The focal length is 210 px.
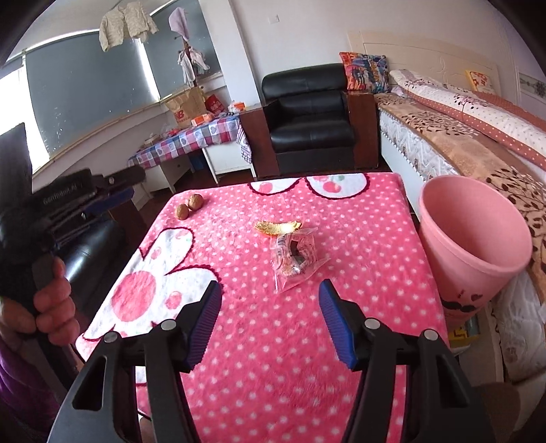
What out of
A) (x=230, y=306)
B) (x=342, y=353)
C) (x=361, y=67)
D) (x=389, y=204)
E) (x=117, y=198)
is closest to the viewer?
(x=342, y=353)

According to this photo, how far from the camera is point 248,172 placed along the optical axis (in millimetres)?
1729

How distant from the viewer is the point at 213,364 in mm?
184

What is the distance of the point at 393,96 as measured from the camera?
3.555ft

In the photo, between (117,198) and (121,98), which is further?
(121,98)

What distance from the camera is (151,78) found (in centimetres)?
172.1

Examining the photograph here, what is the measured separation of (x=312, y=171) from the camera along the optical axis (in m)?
1.428

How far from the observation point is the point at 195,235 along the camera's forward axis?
373mm

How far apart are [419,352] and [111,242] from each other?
4.143 ft

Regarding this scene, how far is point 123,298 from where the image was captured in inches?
11.19

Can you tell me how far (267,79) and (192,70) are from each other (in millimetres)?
721

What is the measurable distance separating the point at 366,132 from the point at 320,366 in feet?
4.501

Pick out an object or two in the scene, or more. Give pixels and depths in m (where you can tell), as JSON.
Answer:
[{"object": "fluffy pink fleece blanket", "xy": [358, 239], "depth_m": 0.272}, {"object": "smooth round pink plastic bin", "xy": [474, 239]}, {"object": "crinkled clear plastic bag", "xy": [295, 259]}, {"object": "checked cloth", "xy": [191, 140], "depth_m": 1.468}]

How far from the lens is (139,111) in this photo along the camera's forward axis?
1.674 meters

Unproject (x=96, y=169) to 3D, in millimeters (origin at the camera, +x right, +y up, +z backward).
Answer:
(-1561, 554, -1329)

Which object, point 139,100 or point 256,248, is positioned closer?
point 256,248

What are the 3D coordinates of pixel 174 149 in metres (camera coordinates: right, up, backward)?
(-0.811, 0.693, -1.539)

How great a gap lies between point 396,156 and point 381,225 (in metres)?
0.943
